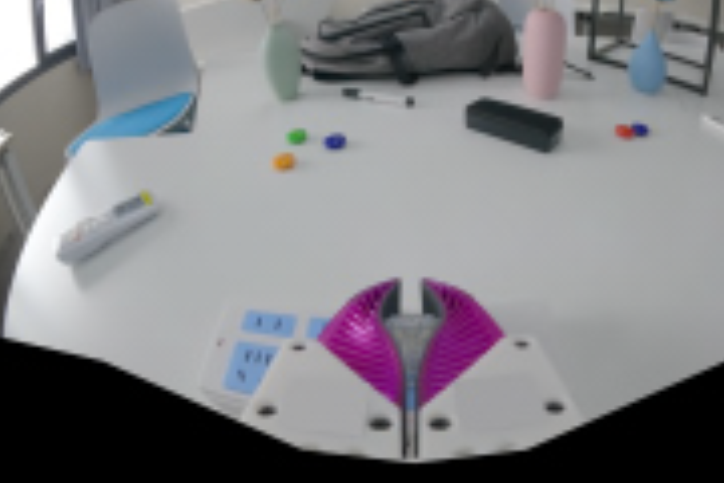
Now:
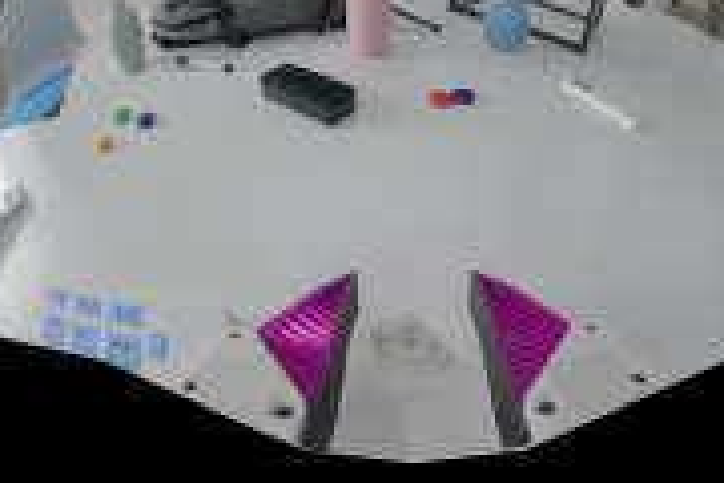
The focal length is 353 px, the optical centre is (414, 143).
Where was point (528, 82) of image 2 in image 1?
[678, 120]
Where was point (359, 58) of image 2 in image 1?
[536, 98]
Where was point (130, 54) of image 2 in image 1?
[288, 80]
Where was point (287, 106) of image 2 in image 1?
[494, 136]
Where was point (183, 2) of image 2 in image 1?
[344, 35]
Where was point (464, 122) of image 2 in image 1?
[648, 151]
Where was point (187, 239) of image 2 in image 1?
[439, 251]
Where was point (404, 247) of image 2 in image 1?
[646, 245]
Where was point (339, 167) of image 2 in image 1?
[568, 186]
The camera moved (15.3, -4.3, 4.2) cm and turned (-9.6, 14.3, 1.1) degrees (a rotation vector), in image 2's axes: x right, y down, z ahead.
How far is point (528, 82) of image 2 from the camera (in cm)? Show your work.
Match in image 1: (678, 120)
Lens distortion: too large to triangulate
Estimated depth: about 54.7 cm
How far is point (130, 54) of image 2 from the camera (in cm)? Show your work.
Match in image 1: (288, 80)
Lens distortion: too large to triangulate
Estimated depth: about 48.8 cm
